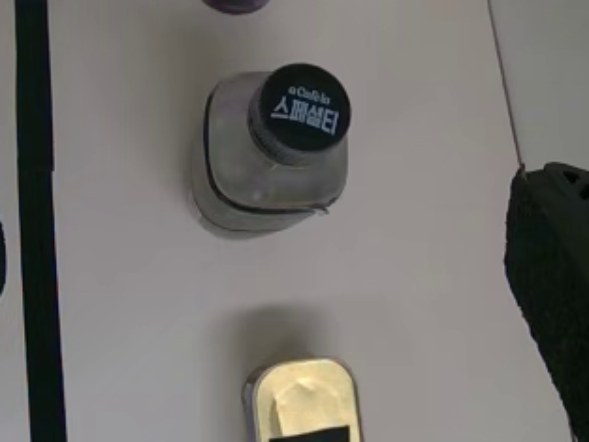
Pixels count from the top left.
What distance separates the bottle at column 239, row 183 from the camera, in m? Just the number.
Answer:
0.325
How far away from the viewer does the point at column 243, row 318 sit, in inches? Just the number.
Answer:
17.3
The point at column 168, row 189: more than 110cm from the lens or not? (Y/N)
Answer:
N.
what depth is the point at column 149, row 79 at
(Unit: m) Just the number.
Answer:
0.449
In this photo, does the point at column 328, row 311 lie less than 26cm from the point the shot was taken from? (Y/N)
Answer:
N.
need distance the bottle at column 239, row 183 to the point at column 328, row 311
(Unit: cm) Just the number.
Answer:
15.2
